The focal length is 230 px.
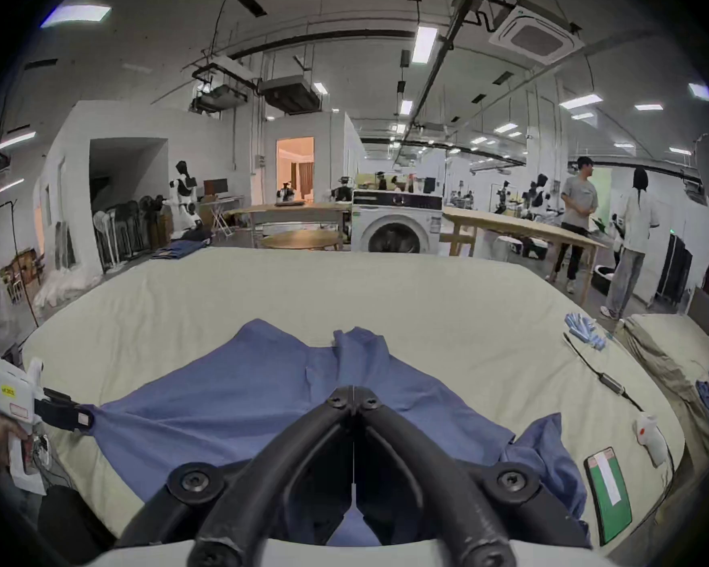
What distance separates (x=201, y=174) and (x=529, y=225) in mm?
6153

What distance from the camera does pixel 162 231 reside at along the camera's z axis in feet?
11.45

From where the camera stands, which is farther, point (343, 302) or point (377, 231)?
point (377, 231)

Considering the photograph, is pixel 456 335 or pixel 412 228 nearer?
pixel 456 335

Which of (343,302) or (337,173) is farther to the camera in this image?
(337,173)

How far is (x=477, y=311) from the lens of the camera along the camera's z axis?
55.3 cm

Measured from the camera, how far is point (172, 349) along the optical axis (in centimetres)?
35.5

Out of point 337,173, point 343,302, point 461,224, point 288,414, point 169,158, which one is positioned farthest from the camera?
point 337,173

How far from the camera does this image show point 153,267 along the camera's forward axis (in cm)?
78.9

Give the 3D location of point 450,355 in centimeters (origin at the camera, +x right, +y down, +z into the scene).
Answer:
(18.1, 13.6, 39.3)

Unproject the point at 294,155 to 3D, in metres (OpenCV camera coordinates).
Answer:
(-1.811, -3.859, 6.079)

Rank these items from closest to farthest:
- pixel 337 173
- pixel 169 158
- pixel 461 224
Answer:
1. pixel 461 224
2. pixel 169 158
3. pixel 337 173

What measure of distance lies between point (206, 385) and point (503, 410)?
465 millimetres

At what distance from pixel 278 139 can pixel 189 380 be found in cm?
693.1

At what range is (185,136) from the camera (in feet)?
11.40

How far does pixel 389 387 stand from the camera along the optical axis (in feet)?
1.03

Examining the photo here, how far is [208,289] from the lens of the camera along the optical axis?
0.62 m

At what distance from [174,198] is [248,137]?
10.338 ft

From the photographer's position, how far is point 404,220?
140.0cm

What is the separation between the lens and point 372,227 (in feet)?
4.74

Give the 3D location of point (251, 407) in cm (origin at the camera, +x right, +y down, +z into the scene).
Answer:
(-14.7, 17.5, 27.2)

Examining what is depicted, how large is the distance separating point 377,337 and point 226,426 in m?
0.29

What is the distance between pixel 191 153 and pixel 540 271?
7233 mm
